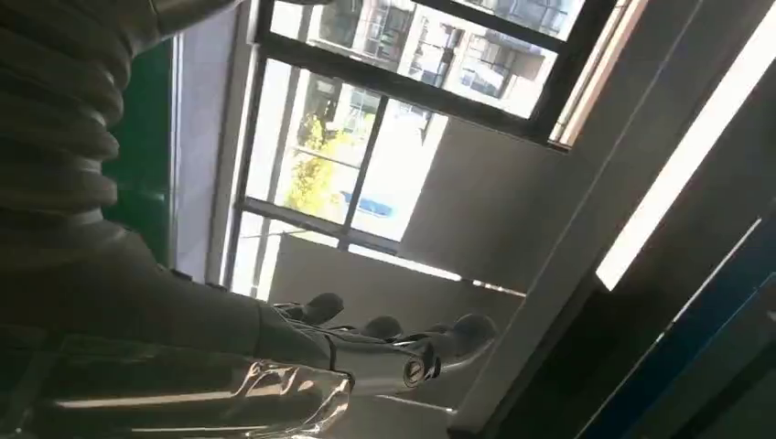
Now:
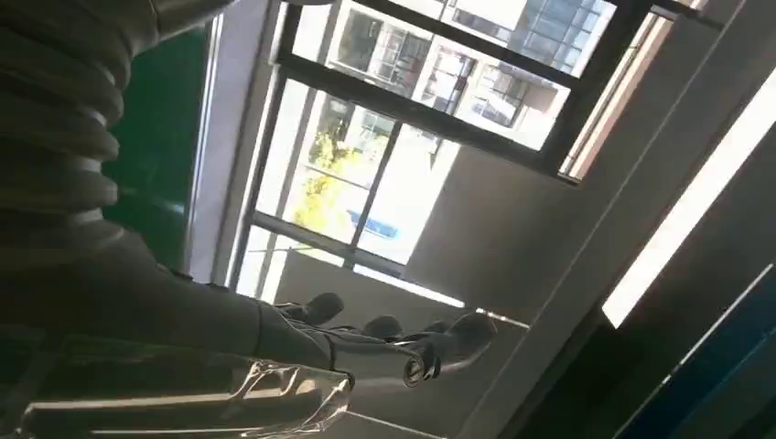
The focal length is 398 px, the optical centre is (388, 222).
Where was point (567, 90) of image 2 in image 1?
[555, 55]
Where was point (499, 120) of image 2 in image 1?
[487, 91]
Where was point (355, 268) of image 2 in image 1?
[350, 248]
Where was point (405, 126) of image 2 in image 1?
[393, 102]
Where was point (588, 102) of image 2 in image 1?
[576, 67]
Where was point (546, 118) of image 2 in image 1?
[535, 85]
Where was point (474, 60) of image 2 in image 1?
[460, 31]
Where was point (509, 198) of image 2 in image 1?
[500, 170]
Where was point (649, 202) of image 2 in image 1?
[640, 166]
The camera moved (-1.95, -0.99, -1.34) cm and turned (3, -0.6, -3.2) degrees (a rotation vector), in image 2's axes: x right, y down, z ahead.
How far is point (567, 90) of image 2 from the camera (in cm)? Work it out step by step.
In image 1: (555, 55)
Lens distortion: small
With the camera's turn undone = (555, 55) rotated by (-3, 0.6, 3.2) degrees = (565, 88)
Parallax in x = 565 − 567 = -2 px, too small to triangulate
Depth ≈ 240.1 cm
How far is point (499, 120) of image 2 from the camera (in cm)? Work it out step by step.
In image 1: (487, 91)
Lens distortion: small
With the camera's turn undone = (487, 91) rotated by (-3, 0.6, 3.2) degrees = (496, 119)
Parallax in x = 496 − 499 = -3 px, too small to triangulate
Depth ≈ 254.4 cm
